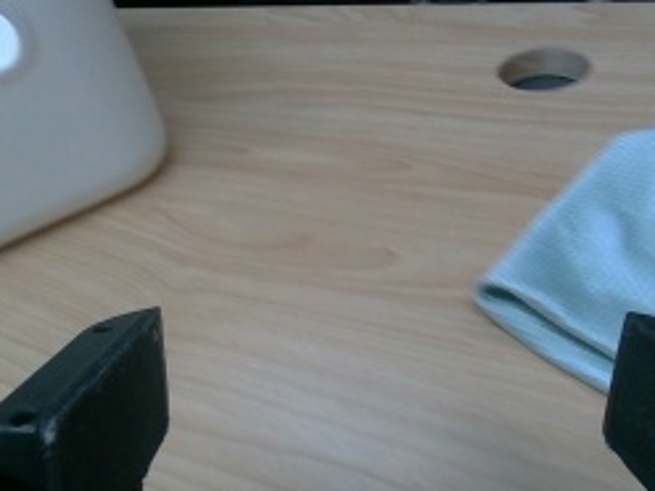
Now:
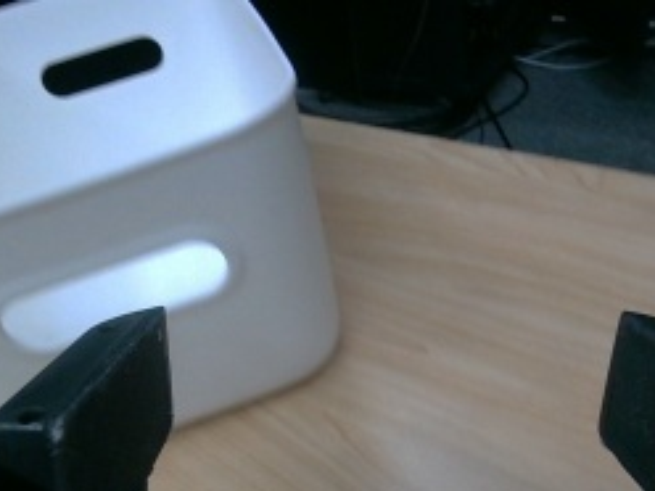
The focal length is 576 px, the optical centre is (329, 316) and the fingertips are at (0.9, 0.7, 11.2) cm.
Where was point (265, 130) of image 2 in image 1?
out of view
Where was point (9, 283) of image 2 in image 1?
out of view
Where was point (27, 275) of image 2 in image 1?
out of view
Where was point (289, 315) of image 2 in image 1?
[97, 100]
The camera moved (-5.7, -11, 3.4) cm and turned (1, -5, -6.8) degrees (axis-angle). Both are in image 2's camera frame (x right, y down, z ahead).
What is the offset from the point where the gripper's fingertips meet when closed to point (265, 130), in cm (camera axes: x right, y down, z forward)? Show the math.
Match in image 1: out of view, so can't triangulate
Depth ≈ 19.1 cm
Right of the camera = (x − centre x) × depth / focal length = (265 − 329) × 19.1 / 576 = -2.1 cm
Down from the camera = (y − centre y) × depth / focal length = (130 − 316) × 19.1 / 576 = -6.2 cm
From the fingertips = (right, down, depth) − fingertips = (-2.1, -6.2, 19.1) − (0.9, 0.7, 11.2) = (-3.0, -6.9, 7.9) cm
Between the fingers? no
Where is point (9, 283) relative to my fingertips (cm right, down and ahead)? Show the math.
Match in image 1: out of view, so can't triangulate
Depth ≈ 20.1 cm
Right of the camera = (x − centre x) × depth / focal length = (9 − 329) × 20.1 / 576 = -11.2 cm
Down from the camera = (y − centre y) × depth / focal length = (283 − 316) × 20.1 / 576 = -1.2 cm
From the fingertips = (right, down, depth) − fingertips = (-11.2, -1.2, 20.1) − (0.9, 0.7, 11.2) = (-12.1, -1.9, 8.9) cm
Between the fingers? no
